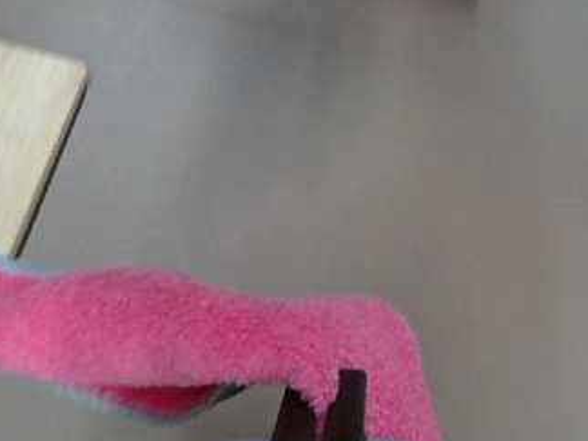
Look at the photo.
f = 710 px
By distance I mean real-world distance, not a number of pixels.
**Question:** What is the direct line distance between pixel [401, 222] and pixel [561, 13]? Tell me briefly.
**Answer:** Straight-line distance, pixel [401, 222] to pixel [561, 13]: 34 centimeters.

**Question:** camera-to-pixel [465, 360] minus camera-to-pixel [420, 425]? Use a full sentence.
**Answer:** The depth gap between pixel [420, 425] and the farther pixel [465, 360] is 34 centimeters.

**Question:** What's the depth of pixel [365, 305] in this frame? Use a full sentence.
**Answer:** In this image, the depth of pixel [365, 305] is roughly 17 centimeters.

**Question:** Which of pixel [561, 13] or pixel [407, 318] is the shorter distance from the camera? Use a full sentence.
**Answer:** From the camera's viewpoint, the closer of pixel [561, 13] and pixel [407, 318] is pixel [407, 318].

